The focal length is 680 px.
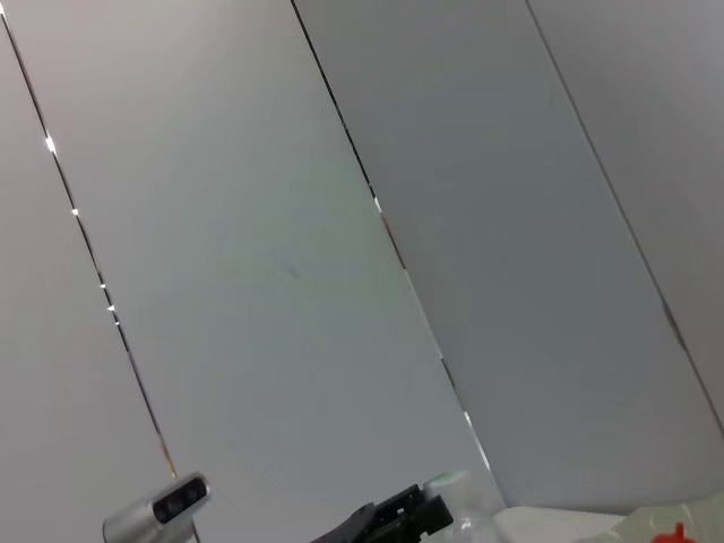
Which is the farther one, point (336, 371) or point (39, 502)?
point (336, 371)

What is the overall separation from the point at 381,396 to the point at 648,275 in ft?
1.407

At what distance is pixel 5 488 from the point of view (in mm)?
783

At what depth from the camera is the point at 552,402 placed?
839 mm

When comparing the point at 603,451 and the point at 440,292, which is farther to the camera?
the point at 440,292

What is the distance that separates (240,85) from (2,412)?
52.7cm

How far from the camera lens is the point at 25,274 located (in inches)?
33.00

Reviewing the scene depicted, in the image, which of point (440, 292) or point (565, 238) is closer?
point (565, 238)

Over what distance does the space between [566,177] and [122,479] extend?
2.033ft

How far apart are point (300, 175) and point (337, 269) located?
0.482 feet

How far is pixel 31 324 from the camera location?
829mm

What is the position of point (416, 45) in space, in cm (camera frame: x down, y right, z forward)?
(-28.1, 5.8, 85.1)

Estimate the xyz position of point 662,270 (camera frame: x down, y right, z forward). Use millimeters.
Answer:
(-2, 278, 656)

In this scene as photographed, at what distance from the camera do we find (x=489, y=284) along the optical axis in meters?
0.872

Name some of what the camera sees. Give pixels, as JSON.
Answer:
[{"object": "orange", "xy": [679, 534]}]

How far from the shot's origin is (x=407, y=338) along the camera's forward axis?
1.001 meters

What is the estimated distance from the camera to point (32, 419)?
80.9 cm

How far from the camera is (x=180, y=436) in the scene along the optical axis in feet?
2.830
